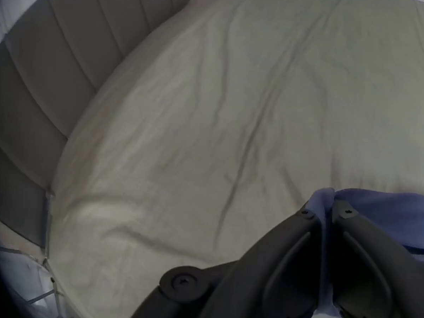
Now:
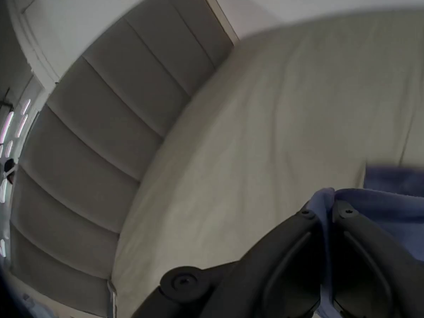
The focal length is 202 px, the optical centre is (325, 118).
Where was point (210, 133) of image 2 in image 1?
[172, 42]
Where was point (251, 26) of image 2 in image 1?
out of view
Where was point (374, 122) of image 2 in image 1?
[293, 30]
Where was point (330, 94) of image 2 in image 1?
[267, 19]
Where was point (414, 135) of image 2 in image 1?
[317, 36]
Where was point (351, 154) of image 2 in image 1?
[277, 42]
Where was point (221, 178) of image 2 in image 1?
[181, 61]
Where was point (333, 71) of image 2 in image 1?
[271, 10]
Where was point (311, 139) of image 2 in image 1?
[252, 37]
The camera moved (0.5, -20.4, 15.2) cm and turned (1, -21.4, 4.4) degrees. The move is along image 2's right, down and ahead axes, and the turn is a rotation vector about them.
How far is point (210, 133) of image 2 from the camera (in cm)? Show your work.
Match in image 1: (172, 42)
Lens distortion: too large to triangulate
Depth by eye ≈ 39.4 cm
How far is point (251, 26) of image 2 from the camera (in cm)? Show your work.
Match in image 1: out of view, so can't triangulate
Depth by eye ≈ 72.0 cm
